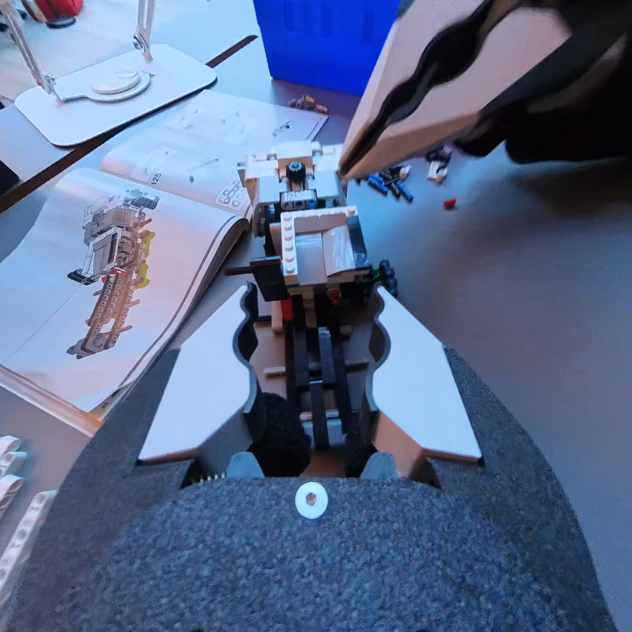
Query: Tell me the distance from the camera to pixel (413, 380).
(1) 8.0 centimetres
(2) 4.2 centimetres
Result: 1
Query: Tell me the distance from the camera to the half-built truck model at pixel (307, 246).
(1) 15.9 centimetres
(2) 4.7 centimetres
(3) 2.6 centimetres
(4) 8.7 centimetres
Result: 1
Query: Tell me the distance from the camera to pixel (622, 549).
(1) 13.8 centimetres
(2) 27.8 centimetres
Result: 1
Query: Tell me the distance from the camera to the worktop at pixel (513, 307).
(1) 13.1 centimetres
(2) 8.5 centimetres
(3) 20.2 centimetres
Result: 3
